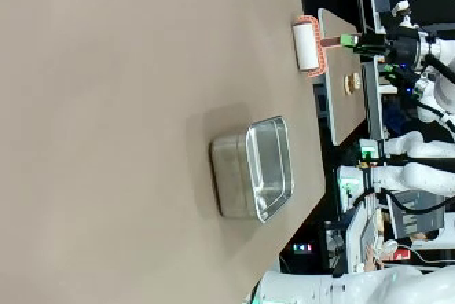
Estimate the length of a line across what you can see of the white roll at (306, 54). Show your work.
Actual span ≈ 11.0 cm
Edges: (302, 23), (309, 71)
Span in the image = sqrt((309 - 302)^2 + (71 - 23)^2) = 49 px
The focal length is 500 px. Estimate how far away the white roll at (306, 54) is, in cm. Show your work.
Distance = focal length * actual span / span in the image = 500 * 11.0 / 49 = 112.2 cm
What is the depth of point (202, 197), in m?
0.598
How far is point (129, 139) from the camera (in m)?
0.452
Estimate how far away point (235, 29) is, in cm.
73.0
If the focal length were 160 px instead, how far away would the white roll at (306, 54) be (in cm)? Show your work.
Distance = focal length * actual span / span in the image = 160 * 11.0 / 49 = 35.9 cm
